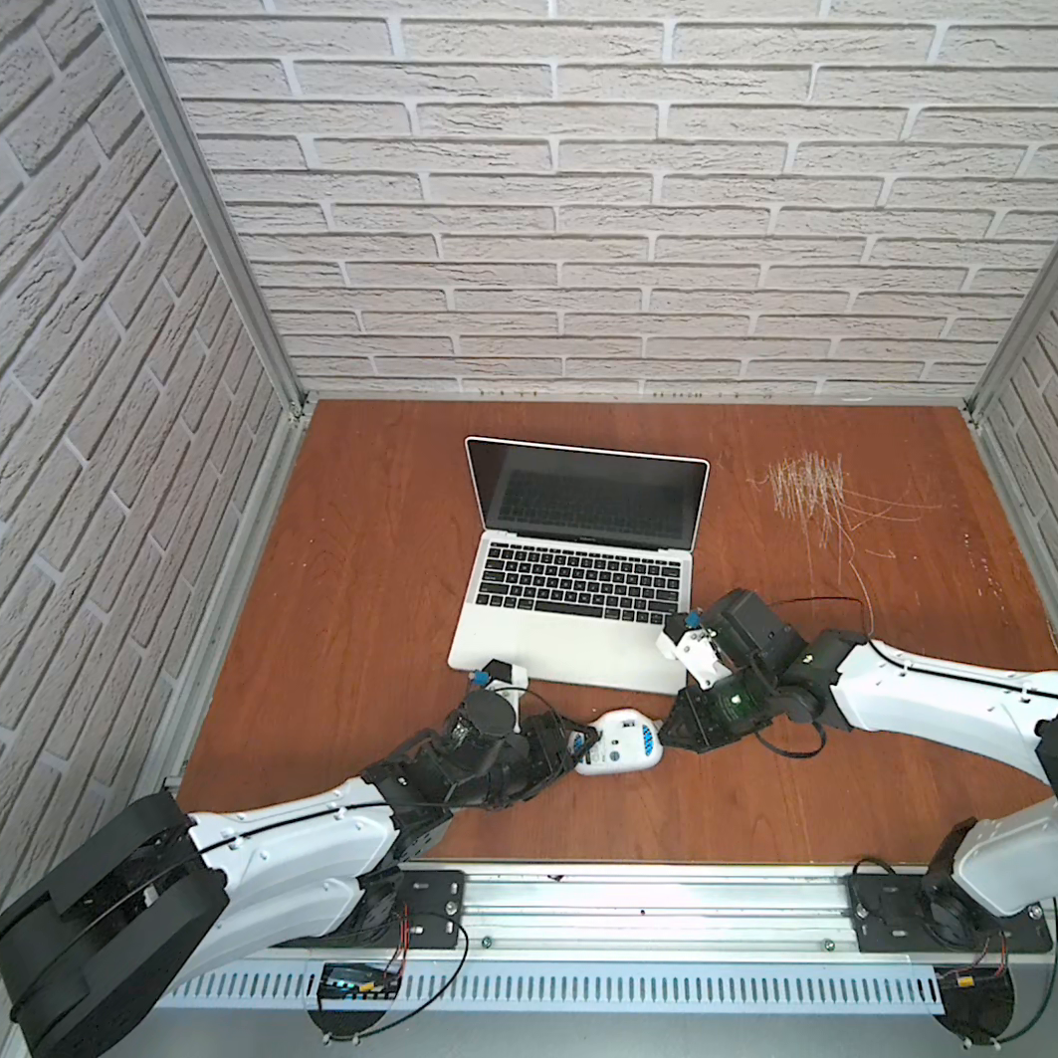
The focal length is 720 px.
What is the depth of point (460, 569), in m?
1.03
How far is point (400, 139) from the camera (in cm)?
92.5
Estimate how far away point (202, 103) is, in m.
0.89
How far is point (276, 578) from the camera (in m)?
1.02
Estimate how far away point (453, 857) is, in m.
0.80
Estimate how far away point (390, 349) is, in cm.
119.4
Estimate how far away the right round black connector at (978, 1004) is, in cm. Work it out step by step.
Endpoints: (941, 1004), (1015, 1004)
Physical span: about 7.4 cm
Span in the image = 1015 - 941 = 74 px
Distance = focal length * physical span / span in the image = 720 * 7.4 / 74 = 72.0 cm
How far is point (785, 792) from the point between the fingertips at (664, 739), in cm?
15.4
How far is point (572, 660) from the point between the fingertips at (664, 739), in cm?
16.4
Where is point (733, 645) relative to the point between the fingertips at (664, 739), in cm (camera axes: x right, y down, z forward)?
5.7, -13.9, -12.5
